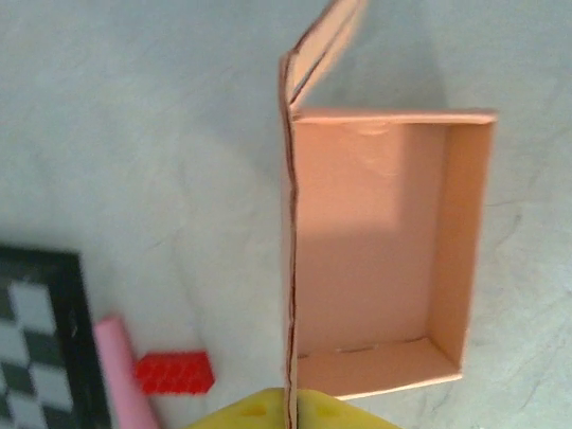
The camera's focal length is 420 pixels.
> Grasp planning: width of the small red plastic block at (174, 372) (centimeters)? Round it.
4 cm
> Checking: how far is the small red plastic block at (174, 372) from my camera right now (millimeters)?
348 mm
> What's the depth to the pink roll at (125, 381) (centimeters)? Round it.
37 cm
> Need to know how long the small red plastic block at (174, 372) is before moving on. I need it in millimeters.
67 mm
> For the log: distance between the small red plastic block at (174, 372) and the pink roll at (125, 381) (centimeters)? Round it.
5 cm
